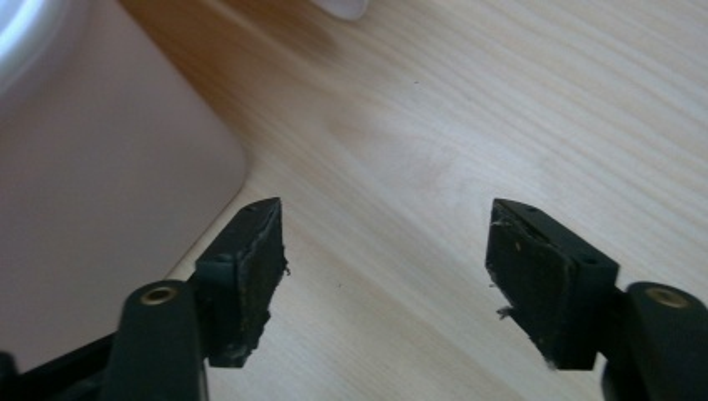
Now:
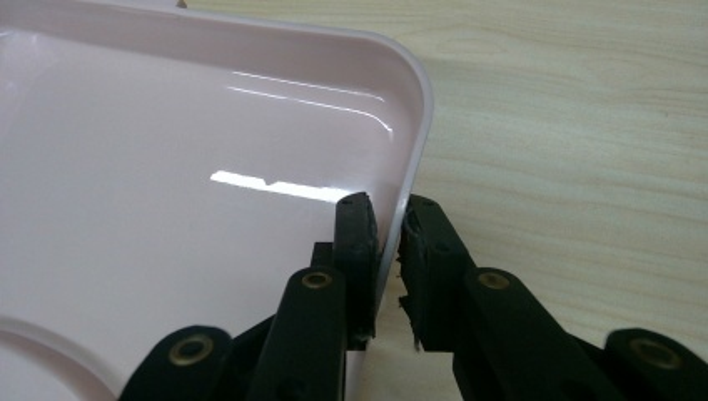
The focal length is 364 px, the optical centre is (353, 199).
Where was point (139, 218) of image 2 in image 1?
out of view
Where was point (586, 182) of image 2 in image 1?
[560, 26]
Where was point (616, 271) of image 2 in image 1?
[556, 96]
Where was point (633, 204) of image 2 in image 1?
[589, 54]
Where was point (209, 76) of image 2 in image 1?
out of view
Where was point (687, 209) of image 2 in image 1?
[626, 71]
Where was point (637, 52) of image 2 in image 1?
out of view
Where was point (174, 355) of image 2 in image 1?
on the gripper
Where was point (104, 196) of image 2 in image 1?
out of view
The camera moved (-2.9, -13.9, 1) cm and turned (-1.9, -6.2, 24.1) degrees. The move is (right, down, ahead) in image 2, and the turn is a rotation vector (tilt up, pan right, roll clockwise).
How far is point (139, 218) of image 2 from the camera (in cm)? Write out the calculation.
Same point in image 1: out of view, so can't triangulate
Depth by eye ~ 18.7 cm
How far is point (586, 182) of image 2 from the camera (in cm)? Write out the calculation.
Same point in image 1: (560, 26)
Lens distortion: small
Corrected for the turn = (560, 26) rotated by (1.9, 6.2, -24.1) degrees = (518, -84)
Disparity in y = -84 - 182 = -266 px
Pixels from centre = -84 - 199 = -283 px
Depth = (focal length * move down - pixels from centre * move ahead) / disparity = (364 * (-13.9) - (-283) * 1) / (-266) = (-5059.6 - (-283)) / (-266) = -4776.6 / (-266) = 18.0 cm
